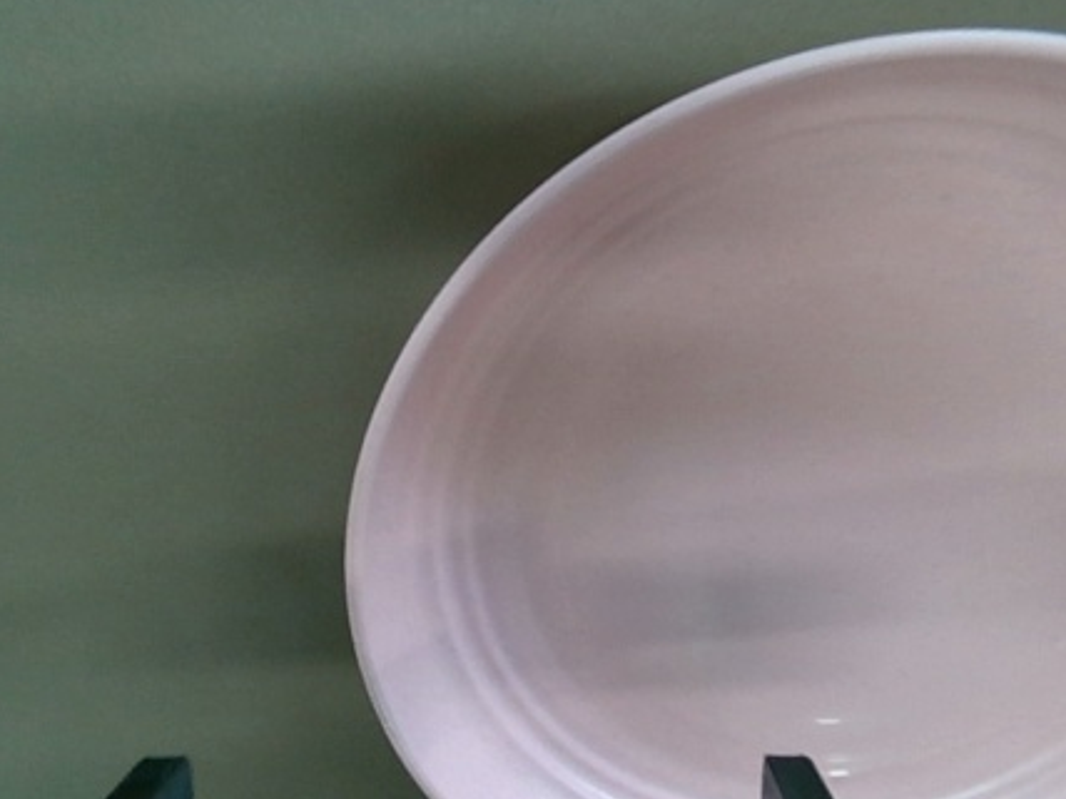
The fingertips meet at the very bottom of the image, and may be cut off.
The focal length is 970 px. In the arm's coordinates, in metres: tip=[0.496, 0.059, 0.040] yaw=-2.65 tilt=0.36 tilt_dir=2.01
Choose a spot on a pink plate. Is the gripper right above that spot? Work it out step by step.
Pink plate: at (882, 479)
Going straight down, the gripper lands at: (493, 634)
Error right in the image ~ 0.078 m
Error up in the image ~ 0.031 m
Image right, in the arm's axes = (cos(yaw), sin(yaw)) = (cos(-2.65), sin(-2.65)) = (-0.882, -0.472)
Image up, in the arm's axes = (-sin(yaw), cos(yaw)) = (0.472, -0.882)
Move = error right * image right + error up * image up = 0.078 * (-0.882, -0.472) + 0.031 * (0.472, -0.882) = (-0.054, -0.064) m
Target = tip + move = (0.496, 0.059) + (-0.054, -0.064) = (0.442, -0.005) m
Length of the move = sqrt((-0.054)**2 + (-0.064)**2) = 0.084 m
Lined up (within 0.02 m)? 0.084 >= 0.02, so no
